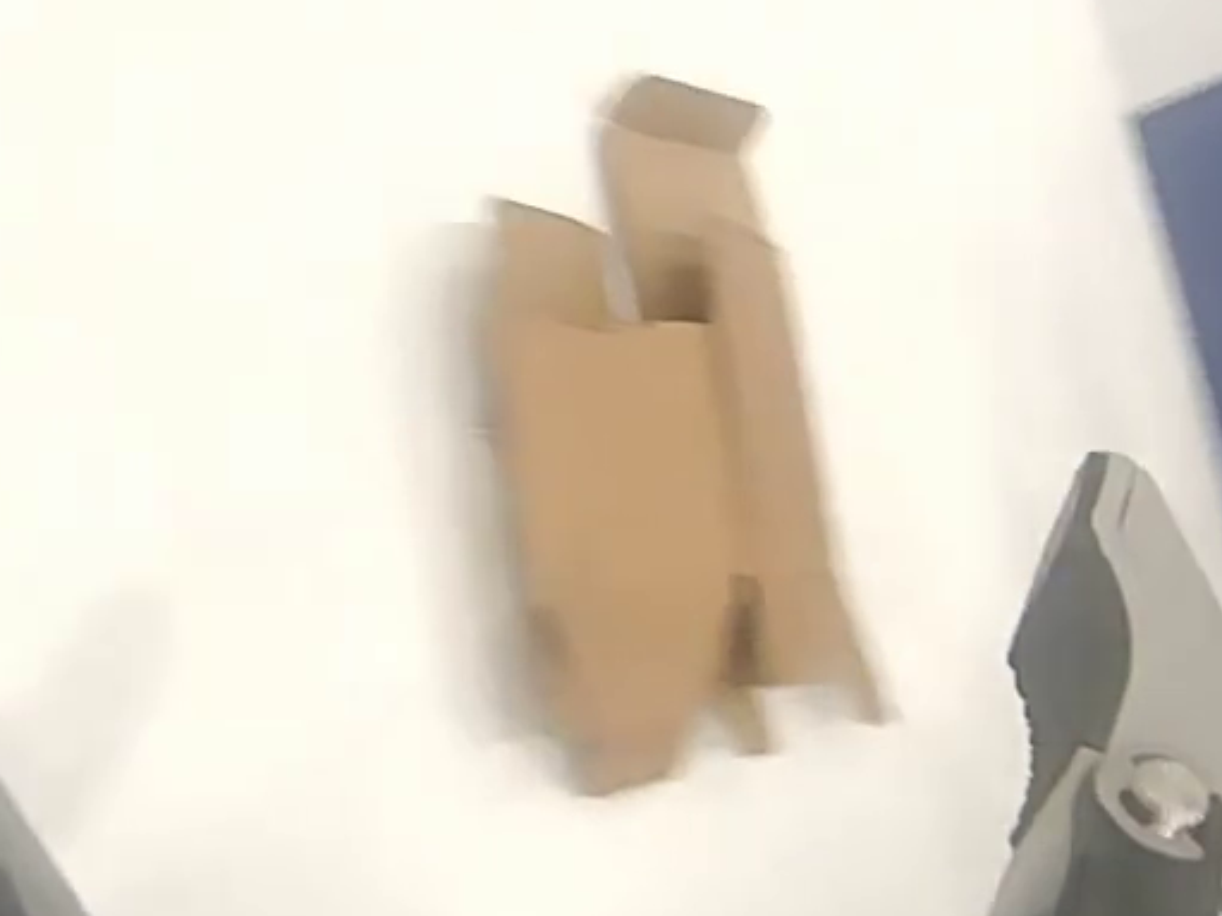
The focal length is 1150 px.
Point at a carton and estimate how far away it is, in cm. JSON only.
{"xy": [661, 493], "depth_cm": 33.3}
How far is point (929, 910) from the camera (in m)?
0.407
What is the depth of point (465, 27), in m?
0.367
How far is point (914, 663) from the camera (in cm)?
43.3
